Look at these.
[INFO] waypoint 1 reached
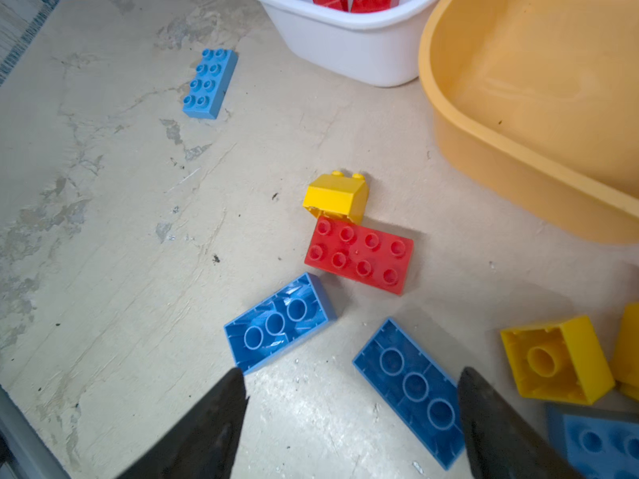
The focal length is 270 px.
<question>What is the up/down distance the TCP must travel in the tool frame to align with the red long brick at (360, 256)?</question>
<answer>0.2 centimetres up.</answer>
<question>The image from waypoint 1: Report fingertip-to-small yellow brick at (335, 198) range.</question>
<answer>10.1 centimetres.</answer>
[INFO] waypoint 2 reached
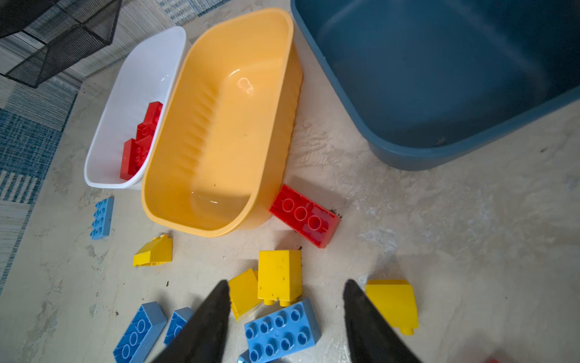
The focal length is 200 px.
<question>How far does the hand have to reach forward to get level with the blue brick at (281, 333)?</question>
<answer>4.1 centimetres.</answer>
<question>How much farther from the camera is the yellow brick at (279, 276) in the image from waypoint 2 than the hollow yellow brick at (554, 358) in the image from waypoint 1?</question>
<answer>5.2 centimetres.</answer>
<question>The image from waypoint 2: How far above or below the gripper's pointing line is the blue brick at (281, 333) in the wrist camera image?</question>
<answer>10.5 centimetres down.</answer>
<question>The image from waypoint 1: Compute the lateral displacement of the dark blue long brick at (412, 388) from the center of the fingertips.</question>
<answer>3.4 centimetres to the right.</answer>
